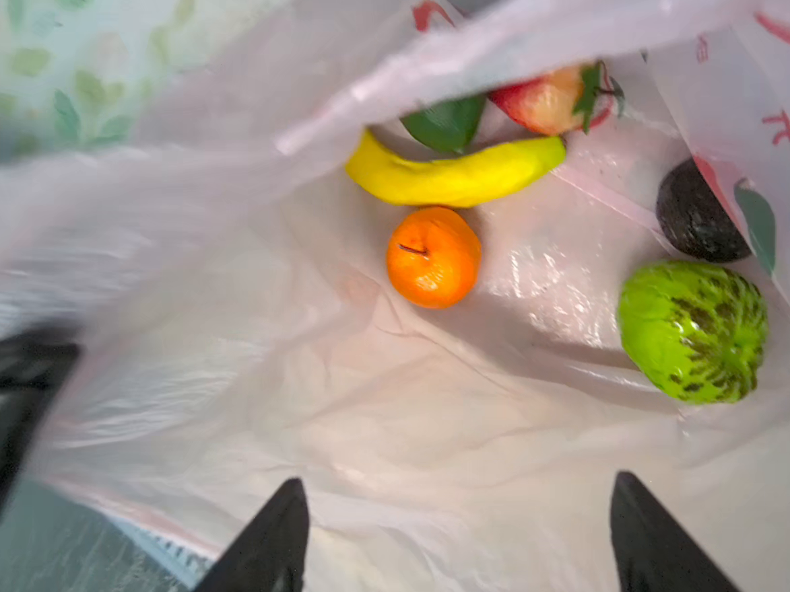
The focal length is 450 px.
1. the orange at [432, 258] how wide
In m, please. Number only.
0.060
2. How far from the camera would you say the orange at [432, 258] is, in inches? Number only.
10.9
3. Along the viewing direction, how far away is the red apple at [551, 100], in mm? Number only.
267
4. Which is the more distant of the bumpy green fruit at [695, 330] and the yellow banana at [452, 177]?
yellow banana
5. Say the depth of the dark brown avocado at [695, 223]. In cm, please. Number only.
25.4
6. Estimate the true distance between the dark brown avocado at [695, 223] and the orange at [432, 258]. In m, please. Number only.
0.150
